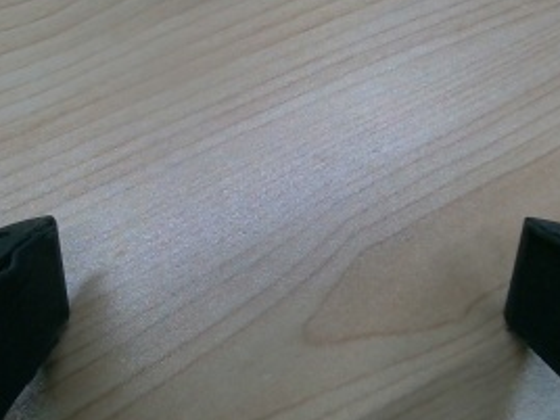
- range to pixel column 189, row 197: 0.108m.
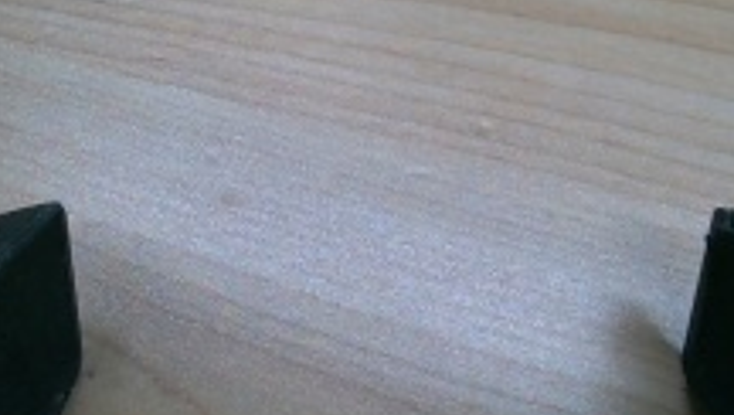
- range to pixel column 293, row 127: 0.116m.
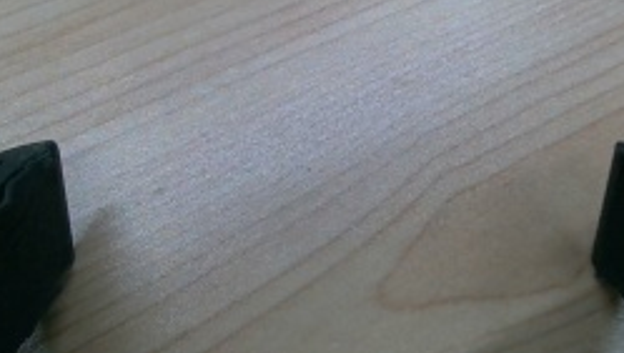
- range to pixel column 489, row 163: 0.108m.
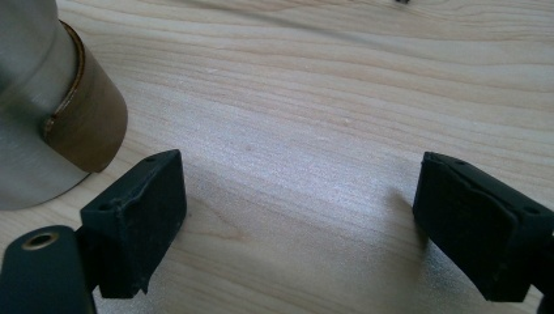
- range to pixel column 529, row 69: 0.130m.
